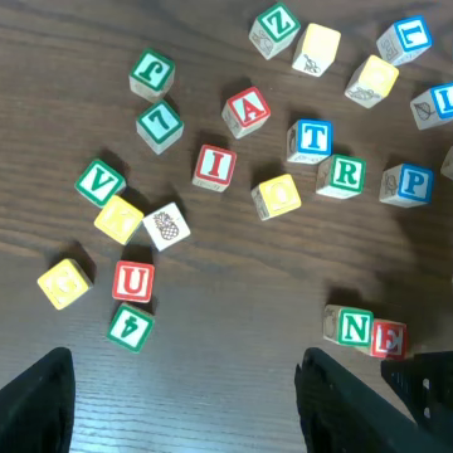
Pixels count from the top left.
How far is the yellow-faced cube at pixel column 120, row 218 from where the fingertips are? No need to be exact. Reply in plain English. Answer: That's about 0.25 m.
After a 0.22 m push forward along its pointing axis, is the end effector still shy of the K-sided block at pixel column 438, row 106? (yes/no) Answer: yes
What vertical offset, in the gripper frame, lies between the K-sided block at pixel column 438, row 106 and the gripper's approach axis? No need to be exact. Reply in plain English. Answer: Nudge it 0.01 m up.
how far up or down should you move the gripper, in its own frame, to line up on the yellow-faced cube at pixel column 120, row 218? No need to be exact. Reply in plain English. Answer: You'd move 0.07 m down.
